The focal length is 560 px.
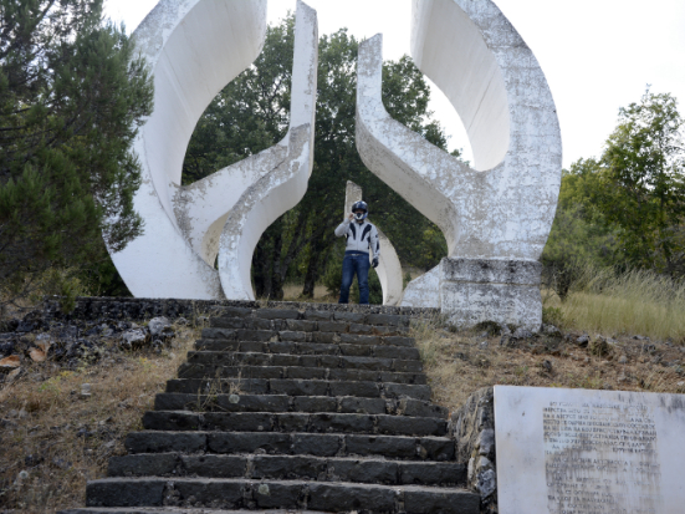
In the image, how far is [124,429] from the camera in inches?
174

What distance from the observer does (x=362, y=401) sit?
4845mm

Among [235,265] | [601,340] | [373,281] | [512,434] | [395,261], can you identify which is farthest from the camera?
[373,281]

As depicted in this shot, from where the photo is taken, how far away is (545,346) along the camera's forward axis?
6.76 meters

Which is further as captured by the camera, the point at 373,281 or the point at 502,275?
the point at 373,281

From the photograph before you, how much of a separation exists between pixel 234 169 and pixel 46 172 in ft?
18.9

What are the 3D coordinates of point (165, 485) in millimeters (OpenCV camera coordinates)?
(-1139, 1477, 3664)

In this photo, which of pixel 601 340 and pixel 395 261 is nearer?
pixel 601 340

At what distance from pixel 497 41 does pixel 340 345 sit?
5.18 m

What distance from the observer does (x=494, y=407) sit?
3.61m

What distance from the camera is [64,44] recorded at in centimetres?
482

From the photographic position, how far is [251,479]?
3829 millimetres

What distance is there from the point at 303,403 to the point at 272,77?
15021mm

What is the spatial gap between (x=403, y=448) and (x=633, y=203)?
1222 cm

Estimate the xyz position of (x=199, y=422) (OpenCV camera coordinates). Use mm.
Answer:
(-1130, 1308, 4484)

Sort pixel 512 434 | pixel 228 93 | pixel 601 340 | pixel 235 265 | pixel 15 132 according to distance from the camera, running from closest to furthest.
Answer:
pixel 512 434 → pixel 15 132 → pixel 601 340 → pixel 235 265 → pixel 228 93

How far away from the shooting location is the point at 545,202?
776cm

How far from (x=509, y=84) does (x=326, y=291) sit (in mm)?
13690

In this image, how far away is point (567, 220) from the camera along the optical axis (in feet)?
90.5

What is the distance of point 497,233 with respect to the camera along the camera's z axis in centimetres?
775

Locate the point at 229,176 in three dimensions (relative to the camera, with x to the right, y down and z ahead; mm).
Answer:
(-1961, -1400, 9823)

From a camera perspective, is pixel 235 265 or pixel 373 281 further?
pixel 373 281

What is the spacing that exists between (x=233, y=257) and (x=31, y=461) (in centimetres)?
433
